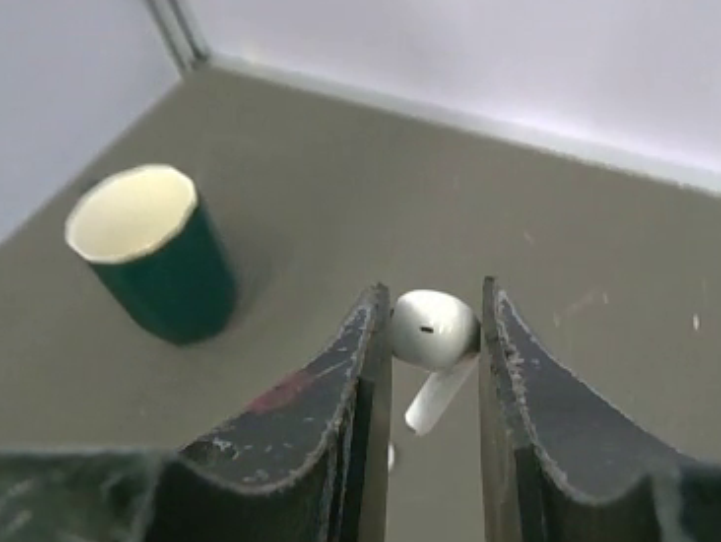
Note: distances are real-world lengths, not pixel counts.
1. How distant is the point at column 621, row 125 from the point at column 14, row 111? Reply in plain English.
The vector from the point at column 14, row 111 to the point at column 621, row 125 has a length of 21.4 inches.
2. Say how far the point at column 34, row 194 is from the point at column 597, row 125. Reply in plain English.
The direct distance between the point at column 34, row 194 and the point at column 597, row 125 works out to 21.1 inches.
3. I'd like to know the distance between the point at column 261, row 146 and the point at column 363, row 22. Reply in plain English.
Between the point at column 261, row 146 and the point at column 363, row 22, the distance is 5.8 inches.
